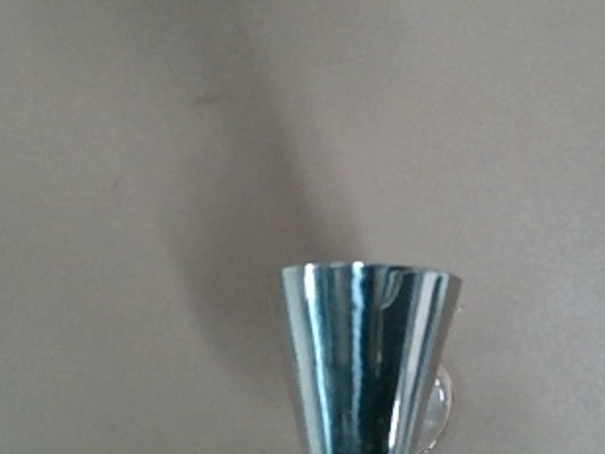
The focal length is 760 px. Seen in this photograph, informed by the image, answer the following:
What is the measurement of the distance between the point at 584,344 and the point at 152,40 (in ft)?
0.74

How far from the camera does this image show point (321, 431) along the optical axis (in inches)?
5.75

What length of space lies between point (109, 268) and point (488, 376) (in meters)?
0.18

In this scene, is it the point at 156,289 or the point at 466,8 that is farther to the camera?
the point at 156,289

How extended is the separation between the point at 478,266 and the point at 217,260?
0.11 m

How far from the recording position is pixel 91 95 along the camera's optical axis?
331 mm

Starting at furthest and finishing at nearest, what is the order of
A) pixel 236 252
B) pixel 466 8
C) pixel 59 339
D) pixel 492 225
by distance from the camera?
pixel 59 339, pixel 236 252, pixel 492 225, pixel 466 8

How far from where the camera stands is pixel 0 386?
37.5 cm

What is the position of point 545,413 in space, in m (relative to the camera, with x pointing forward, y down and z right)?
(0.338, 0.086, 0.112)

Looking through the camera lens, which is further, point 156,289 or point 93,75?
point 156,289

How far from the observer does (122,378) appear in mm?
364

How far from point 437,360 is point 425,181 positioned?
0.17 meters

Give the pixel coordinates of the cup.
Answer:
(366, 362)

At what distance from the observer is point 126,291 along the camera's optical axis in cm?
35.2

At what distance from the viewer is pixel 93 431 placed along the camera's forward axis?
1.229 feet

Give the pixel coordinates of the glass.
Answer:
(444, 405)

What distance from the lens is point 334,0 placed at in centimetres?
30.5

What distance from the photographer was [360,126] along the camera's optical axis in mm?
317

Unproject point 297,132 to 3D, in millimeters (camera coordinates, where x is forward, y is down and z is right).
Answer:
(322, -39, -1)
